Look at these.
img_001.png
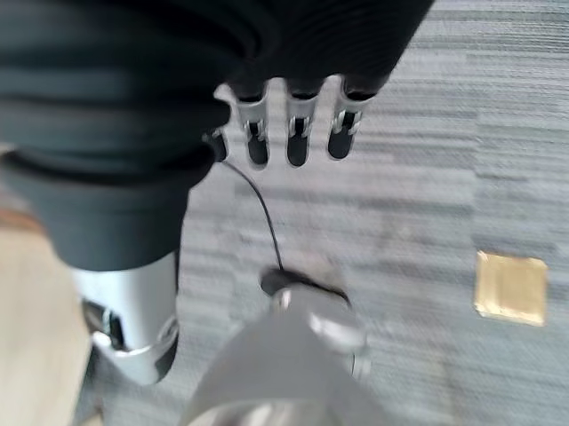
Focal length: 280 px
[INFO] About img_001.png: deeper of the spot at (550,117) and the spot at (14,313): The spot at (550,117).
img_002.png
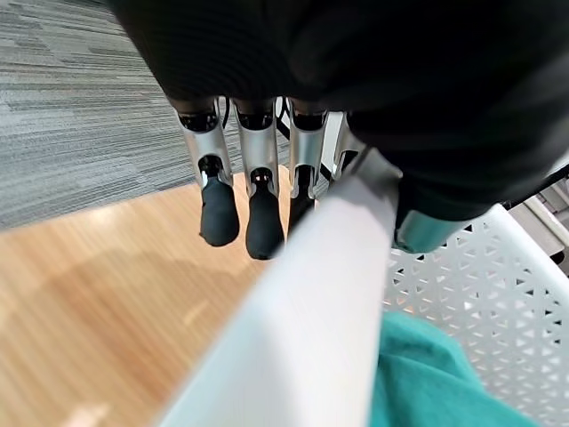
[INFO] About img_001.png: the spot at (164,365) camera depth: 8.5 cm.
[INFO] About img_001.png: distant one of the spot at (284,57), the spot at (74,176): The spot at (284,57).
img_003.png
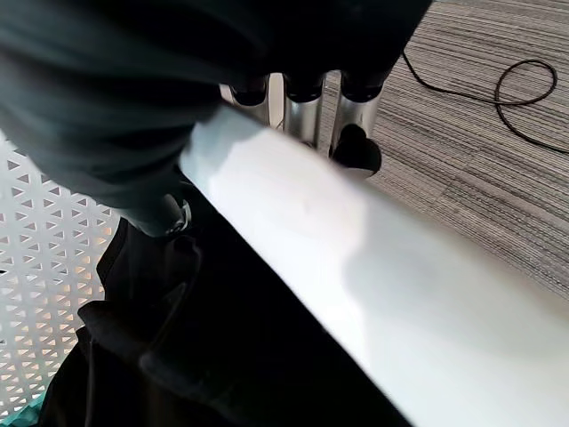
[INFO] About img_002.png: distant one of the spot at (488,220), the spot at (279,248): The spot at (488,220).
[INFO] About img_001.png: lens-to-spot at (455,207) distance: 54.7 cm.
